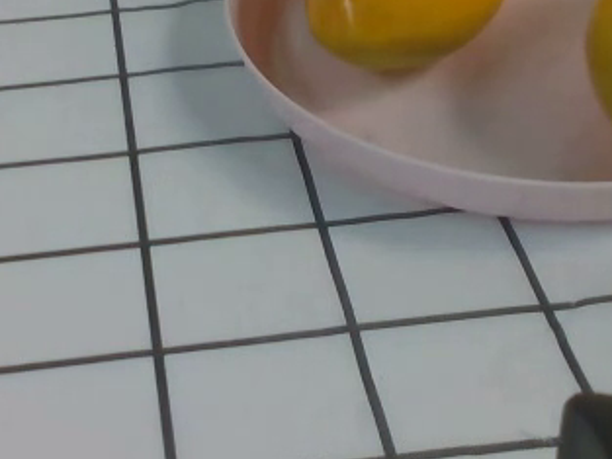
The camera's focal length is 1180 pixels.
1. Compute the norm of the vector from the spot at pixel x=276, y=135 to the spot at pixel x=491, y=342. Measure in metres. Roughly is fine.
0.10 meters
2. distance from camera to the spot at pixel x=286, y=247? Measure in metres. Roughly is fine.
0.32 meters
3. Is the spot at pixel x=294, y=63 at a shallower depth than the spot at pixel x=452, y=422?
no
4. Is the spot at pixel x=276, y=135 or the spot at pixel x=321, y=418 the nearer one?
the spot at pixel x=321, y=418
